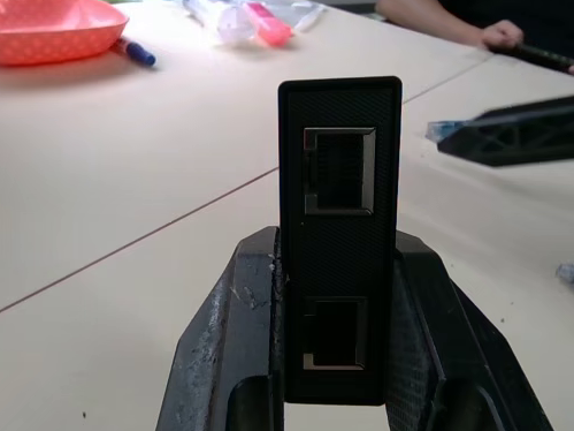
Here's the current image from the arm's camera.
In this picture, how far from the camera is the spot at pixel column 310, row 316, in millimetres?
78 millimetres
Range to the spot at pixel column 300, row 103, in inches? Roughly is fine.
3 inches
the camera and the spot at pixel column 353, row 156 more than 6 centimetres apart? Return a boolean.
true
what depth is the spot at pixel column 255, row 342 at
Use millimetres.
62 millimetres
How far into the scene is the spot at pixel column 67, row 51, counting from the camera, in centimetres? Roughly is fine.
37 centimetres
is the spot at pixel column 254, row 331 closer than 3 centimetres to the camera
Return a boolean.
false
